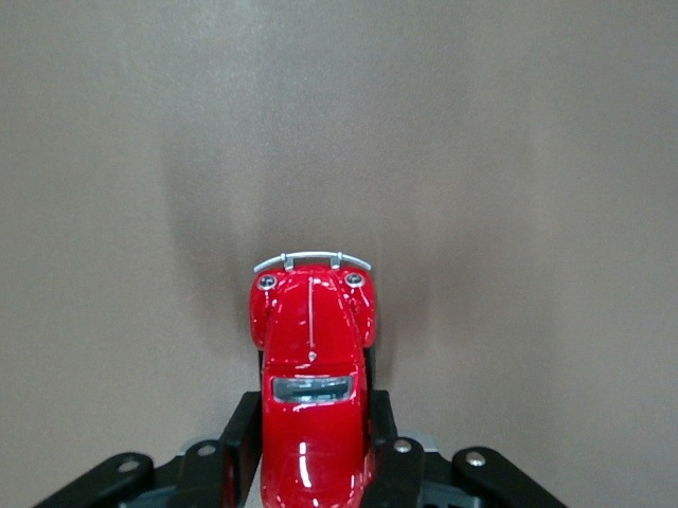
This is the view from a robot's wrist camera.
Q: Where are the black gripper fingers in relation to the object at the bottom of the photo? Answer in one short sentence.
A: The black fingers are on either side of the object, one to its left and one to its right.
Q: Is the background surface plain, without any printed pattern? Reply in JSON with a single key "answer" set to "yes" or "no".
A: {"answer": "yes"}
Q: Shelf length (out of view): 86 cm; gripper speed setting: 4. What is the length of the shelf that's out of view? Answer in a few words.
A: 86 cm
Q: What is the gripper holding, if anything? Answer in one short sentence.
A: The gripper is holding a red toy car.
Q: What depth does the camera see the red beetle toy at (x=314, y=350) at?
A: ~5.5 in
